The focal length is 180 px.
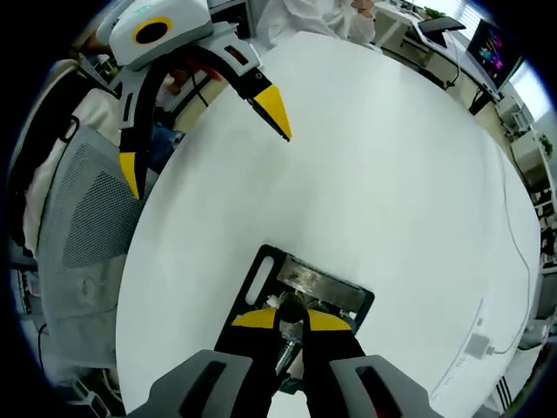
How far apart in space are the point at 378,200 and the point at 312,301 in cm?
13.8

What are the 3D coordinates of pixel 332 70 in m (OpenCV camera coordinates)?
(0.080, -0.273, 0.240)

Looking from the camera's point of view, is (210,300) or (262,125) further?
(262,125)

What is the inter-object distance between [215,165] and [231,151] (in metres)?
0.028

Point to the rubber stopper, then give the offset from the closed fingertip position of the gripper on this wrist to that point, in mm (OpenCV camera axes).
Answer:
[291,312], offset (-1, 0, -9)

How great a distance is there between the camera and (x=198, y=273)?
0.189 metres

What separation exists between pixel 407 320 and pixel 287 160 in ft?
0.824

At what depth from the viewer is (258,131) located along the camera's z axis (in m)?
0.217

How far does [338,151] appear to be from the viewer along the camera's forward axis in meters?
0.209

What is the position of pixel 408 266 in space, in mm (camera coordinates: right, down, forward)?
(146, 53, 184)

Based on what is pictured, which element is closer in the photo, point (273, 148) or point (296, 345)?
point (296, 345)

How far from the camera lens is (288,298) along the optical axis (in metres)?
0.130

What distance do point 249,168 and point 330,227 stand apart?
0.378 feet

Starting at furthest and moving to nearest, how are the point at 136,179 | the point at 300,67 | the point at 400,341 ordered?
the point at 300,67
the point at 400,341
the point at 136,179

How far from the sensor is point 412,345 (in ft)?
0.540

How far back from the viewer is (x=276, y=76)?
238mm

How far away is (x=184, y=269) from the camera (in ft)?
0.624

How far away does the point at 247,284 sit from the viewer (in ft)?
0.599
